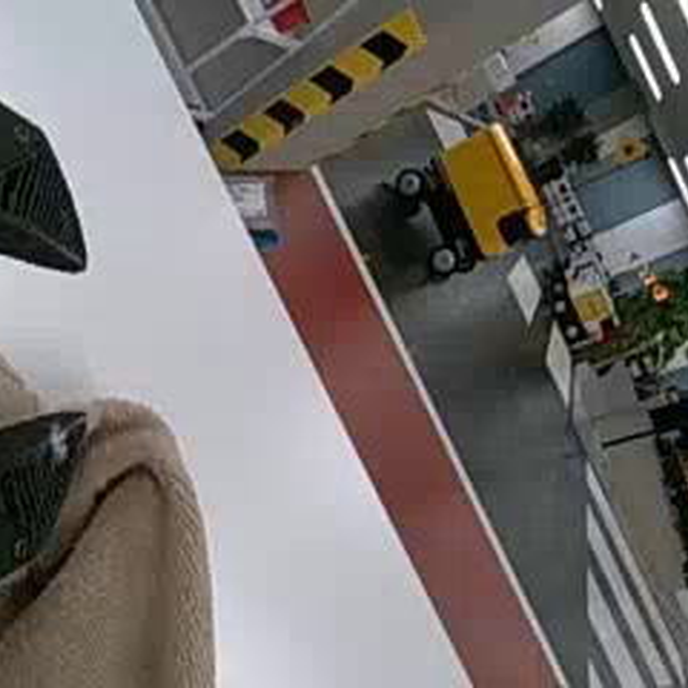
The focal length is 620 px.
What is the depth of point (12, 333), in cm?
28.4
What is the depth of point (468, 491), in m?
3.102
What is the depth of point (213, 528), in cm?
33.6
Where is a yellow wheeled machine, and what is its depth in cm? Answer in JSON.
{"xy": [477, 190], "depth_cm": 375.5}
